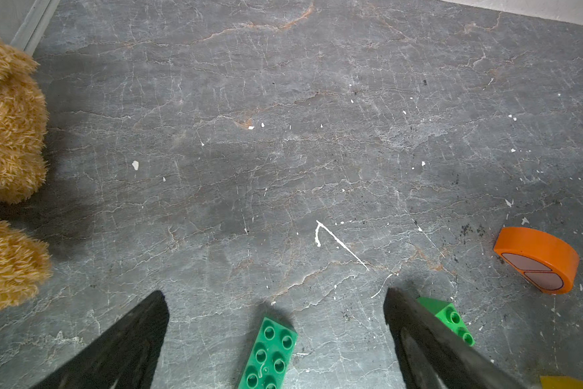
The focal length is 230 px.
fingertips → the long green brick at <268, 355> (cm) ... 12.1
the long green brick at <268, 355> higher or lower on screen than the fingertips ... lower
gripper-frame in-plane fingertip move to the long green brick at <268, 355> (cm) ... left 0.7, then down 11.4
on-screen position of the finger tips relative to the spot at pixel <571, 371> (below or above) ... above
